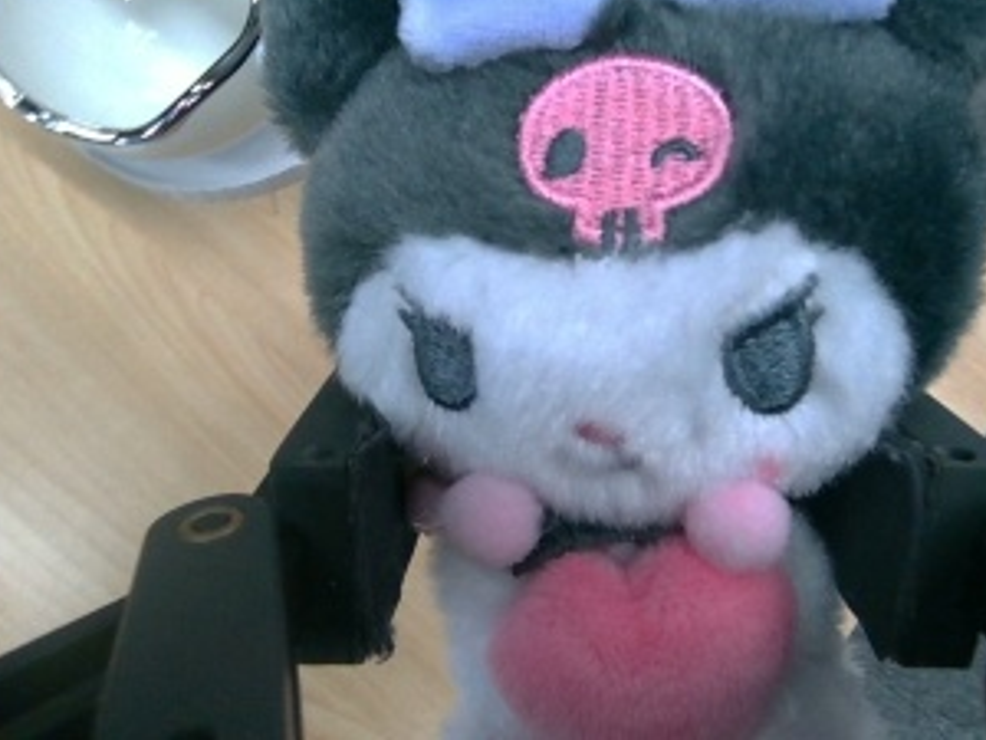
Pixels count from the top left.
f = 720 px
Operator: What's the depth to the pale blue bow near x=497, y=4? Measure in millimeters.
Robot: Roughly 62 mm
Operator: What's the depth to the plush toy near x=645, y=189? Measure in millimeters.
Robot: Roughly 64 mm
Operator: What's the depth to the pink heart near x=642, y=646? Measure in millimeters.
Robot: Roughly 70 mm
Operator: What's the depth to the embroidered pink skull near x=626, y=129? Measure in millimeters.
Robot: Roughly 63 mm
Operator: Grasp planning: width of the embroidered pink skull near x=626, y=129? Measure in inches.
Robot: Roughly 0.6 in
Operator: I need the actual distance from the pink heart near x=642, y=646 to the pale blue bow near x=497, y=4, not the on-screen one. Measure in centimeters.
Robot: Roughly 6.2 cm
